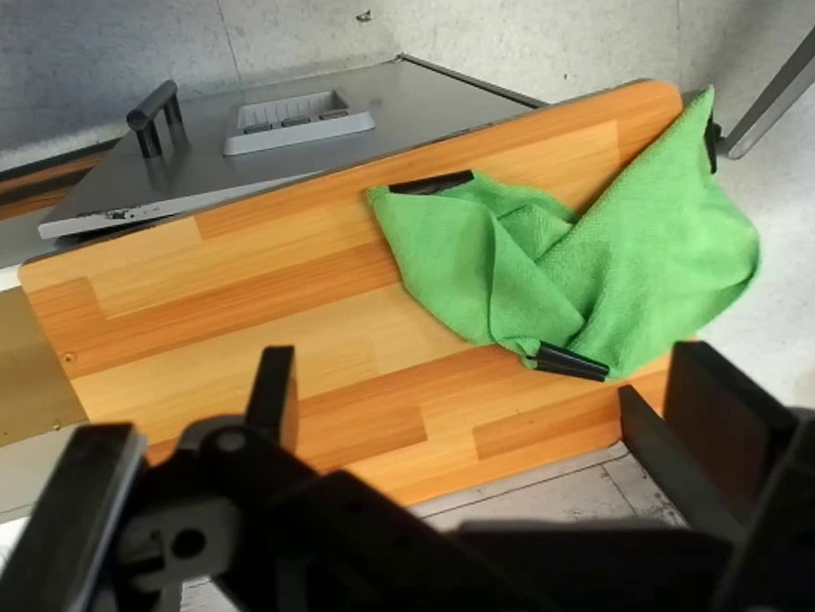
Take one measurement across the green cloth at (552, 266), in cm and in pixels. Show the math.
Physical span ≈ 22.1 cm
Edges: (422, 304), (739, 212)
Span in pixels = √((739 - 422)² + (304 - 212)²) = 330 px
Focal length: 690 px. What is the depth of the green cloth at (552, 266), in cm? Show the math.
Depth = focal length × physical span / span in pixels = 690 × 22.1 / 330 = 46.2 cm
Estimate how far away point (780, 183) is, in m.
1.100
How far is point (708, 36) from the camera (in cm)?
101.4
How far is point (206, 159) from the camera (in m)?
0.507
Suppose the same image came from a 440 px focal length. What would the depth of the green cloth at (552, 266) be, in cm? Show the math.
Depth = focal length × physical span / span in pixels = 440 × 22.1 / 330 = 29.5 cm
